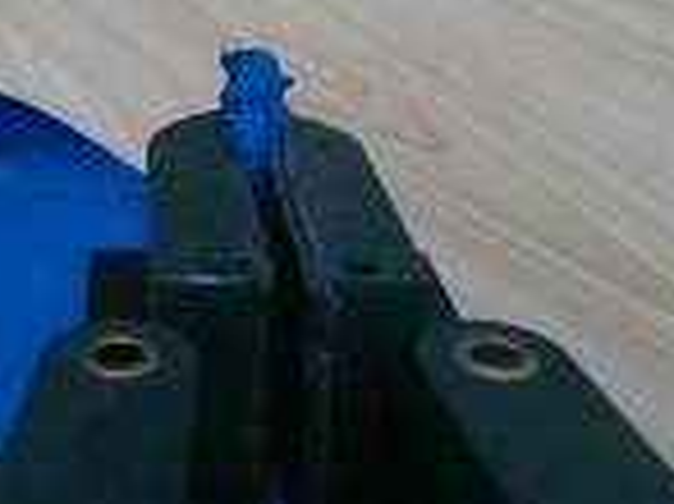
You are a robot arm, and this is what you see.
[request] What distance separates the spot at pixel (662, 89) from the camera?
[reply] 281 mm
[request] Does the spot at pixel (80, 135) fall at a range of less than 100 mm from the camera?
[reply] nope
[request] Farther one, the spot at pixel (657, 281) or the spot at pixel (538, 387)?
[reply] the spot at pixel (657, 281)
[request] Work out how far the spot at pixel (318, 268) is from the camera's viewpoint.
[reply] 81 mm
